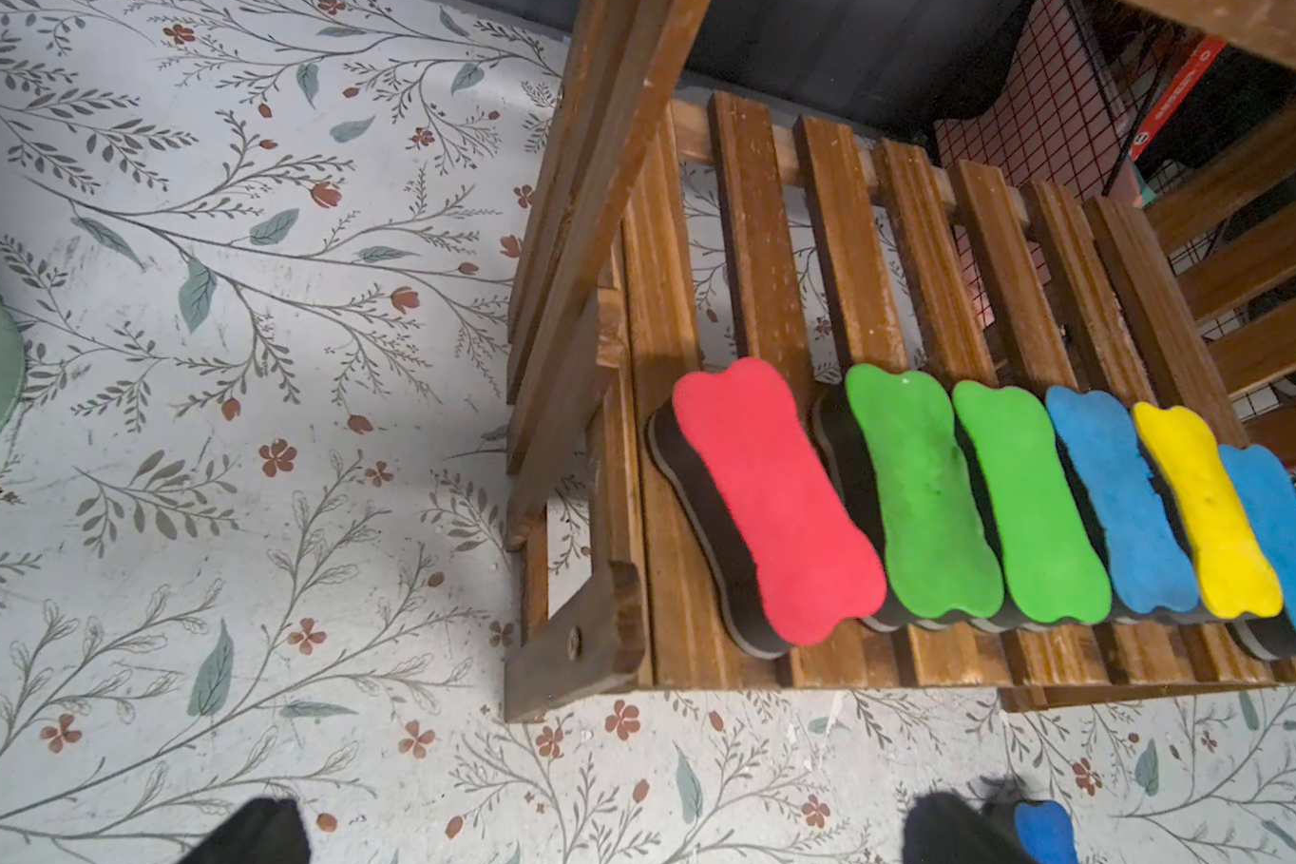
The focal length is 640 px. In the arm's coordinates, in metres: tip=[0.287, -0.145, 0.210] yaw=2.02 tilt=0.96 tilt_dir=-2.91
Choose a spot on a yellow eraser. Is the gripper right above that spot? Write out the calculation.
Yellow eraser: pixel (1237, 578)
Going straight down, the gripper lands at: (459, 812)
Offset right in the picture: about 0.215 m
Offset up in the picture: about 0.059 m
Picture right, in the arm's axes = (cos(yaw), sin(yaw)) = (cos(2.02), sin(2.02)) = (-0.434, 0.901)
Picture up, in the arm's axes = (-sin(yaw), cos(yaw)) = (-0.901, -0.434)
Move = offset right * picture right + offset up * picture up = 0.215 * (-0.434, 0.901) + 0.059 * (-0.901, -0.434) = (-0.146, 0.168) m
Target = tip + move = (0.287, -0.145) + (-0.146, 0.168) = (0.141, 0.023) m
Length of the move = sqrt((-0.146)^2 + 0.168^2) = 0.223 m
Lined up (within 0.02 m)? 0.223 >= 0.02, so no
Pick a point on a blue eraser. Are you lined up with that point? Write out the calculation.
Blue eraser: pixel (1149, 563)
Going straight down, the gripper lands at: (459, 812)
Offset right in the picture: about 0.179 m
Offset up in the picture: about 0.060 m
Picture right, in the arm's axes = (cos(yaw), sin(yaw)) = (cos(2.02), sin(2.02)) = (-0.434, 0.901)
Picture up, in the arm's axes = (-sin(yaw), cos(yaw)) = (-0.901, -0.434)
Move = offset right * picture right + offset up * picture up = 0.179 * (-0.434, 0.901) + 0.060 * (-0.901, -0.434) = (-0.132, 0.135) m
Target = tip + move = (0.287, -0.145) + (-0.132, 0.135) = (0.155, -0.010) m
Length of the move = sqrt((-0.132)^2 + 0.135^2) = 0.189 m
Lined up (within 0.02 m)? 0.189 >= 0.02, so no
